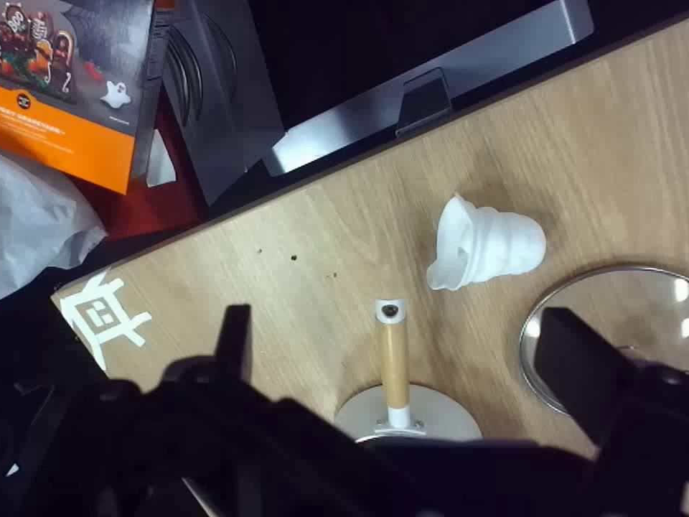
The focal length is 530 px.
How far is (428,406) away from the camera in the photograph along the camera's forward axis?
544 millimetres

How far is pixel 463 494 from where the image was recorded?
3.31 inches

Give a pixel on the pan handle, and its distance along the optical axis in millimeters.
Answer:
(393,360), 459 millimeters

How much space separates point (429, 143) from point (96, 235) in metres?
0.55

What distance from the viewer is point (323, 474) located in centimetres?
8.0

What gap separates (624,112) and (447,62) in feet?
2.60

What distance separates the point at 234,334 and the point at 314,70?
1165mm

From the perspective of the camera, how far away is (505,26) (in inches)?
43.65

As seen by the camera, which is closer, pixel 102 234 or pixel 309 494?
pixel 309 494

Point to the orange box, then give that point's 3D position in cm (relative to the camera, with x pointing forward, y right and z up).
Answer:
[24,118], at (68.5, -43.6, 19.2)

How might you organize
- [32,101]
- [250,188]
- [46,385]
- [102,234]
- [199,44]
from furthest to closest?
[46,385] → [250,188] → [199,44] → [102,234] → [32,101]

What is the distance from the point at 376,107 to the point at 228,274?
78.7 cm

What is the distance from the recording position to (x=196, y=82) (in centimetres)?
82.4

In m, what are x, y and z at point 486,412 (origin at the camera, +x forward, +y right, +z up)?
(0.573, 0.149, -0.164)

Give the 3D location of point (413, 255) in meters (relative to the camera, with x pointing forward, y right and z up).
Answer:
(0.509, 0.065, 0.002)

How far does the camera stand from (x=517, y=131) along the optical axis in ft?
1.46

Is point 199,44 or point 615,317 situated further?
point 199,44

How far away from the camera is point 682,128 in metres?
0.43

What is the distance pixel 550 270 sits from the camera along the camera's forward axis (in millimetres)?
493
